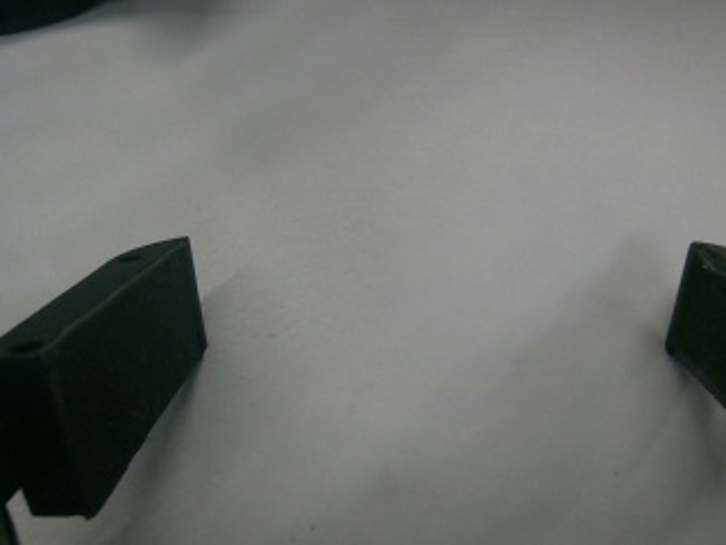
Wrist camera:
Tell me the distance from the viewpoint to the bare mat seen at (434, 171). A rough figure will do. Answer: ~11 centimetres
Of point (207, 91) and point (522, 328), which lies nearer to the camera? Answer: point (522, 328)
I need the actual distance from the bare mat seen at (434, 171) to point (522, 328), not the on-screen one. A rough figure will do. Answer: ~4 centimetres
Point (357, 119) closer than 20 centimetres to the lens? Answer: yes
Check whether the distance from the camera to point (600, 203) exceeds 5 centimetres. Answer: yes
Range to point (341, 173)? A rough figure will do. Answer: ~11 centimetres
